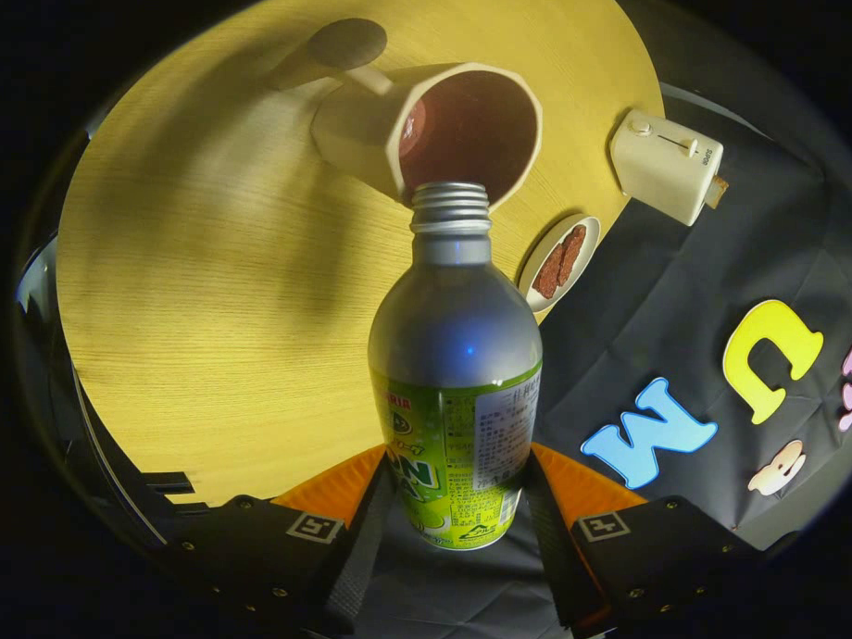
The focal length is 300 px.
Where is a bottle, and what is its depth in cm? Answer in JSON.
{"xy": [453, 332], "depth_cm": 8.2}
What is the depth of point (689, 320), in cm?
60.8
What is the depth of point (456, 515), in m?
0.11
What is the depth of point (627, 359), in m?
0.70
